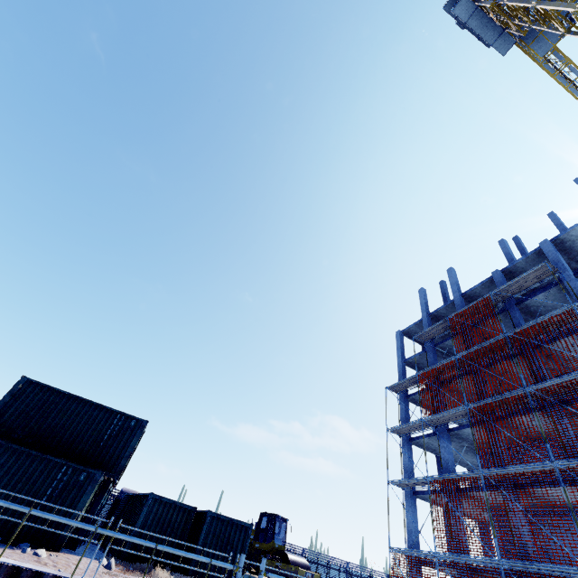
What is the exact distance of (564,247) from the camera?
22594 mm

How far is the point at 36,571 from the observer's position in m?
7.60

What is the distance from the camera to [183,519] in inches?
550

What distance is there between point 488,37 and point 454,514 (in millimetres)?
34848

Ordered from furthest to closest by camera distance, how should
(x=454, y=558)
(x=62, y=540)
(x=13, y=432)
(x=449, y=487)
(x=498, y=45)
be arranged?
(x=498, y=45) > (x=449, y=487) > (x=454, y=558) > (x=13, y=432) > (x=62, y=540)

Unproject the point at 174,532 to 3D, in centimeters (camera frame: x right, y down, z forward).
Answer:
(-537, 1144, 1358)

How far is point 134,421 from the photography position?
1445cm

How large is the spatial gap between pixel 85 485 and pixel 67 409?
12.7 ft

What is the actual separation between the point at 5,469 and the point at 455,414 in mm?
25073

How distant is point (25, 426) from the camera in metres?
12.7

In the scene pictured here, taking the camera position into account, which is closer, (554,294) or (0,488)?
(0,488)

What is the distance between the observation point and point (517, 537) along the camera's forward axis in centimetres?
1443

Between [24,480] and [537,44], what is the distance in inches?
1694

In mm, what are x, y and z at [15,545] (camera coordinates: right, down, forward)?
(-9357, 8769, 9898)

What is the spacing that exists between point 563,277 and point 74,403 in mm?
30759

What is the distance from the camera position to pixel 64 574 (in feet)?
26.4

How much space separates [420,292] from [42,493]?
34.3 metres

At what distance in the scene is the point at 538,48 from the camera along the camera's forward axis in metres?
24.1

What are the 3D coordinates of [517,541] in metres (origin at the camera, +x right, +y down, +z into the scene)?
(11.36, 12.52, 14.34)

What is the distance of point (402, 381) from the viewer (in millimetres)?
26641

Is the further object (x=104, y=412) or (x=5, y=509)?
(x=104, y=412)

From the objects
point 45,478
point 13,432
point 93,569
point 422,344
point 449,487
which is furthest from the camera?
point 422,344

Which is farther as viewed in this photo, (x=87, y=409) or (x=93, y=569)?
(x=87, y=409)
